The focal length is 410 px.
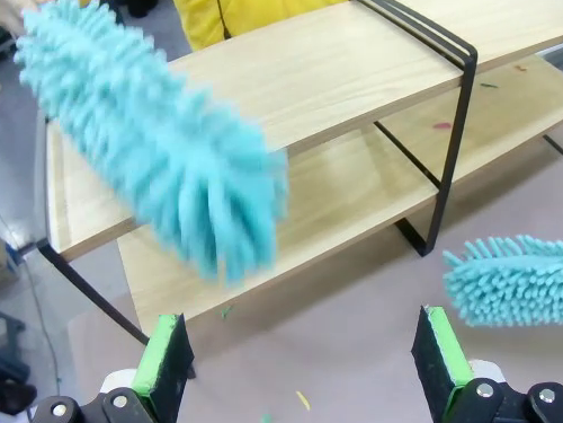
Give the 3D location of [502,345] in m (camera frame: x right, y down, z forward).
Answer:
(0.320, 0.195, 0.510)

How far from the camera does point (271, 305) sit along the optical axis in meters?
0.607

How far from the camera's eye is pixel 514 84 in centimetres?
59.6

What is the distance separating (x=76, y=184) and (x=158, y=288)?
18.4cm

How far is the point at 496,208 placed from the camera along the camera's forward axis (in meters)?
0.646

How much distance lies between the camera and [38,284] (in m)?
1.776

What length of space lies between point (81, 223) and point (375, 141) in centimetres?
40.6

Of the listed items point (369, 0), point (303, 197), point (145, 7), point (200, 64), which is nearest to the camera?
point (200, 64)

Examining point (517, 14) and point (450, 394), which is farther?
point (517, 14)

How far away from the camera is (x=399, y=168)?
52.5 cm

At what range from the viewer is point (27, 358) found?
1.542 m

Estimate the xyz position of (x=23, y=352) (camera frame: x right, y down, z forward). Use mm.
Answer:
(-1211, 653, 1561)

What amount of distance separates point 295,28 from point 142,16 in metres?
3.737

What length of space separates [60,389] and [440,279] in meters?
1.607

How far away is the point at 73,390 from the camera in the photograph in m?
1.449

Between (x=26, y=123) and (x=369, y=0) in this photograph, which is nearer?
(x=369, y=0)

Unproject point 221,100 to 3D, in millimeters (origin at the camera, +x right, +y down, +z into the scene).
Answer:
(-56, -102, 366)

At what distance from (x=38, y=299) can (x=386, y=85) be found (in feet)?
6.428

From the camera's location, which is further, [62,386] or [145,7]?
[145,7]

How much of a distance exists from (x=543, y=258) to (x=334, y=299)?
31.2cm

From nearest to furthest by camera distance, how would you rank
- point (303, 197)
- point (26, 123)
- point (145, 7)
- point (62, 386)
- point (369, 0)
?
point (369, 0)
point (303, 197)
point (62, 386)
point (26, 123)
point (145, 7)

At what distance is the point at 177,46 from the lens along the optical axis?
2.971m

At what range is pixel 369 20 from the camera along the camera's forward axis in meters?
0.426
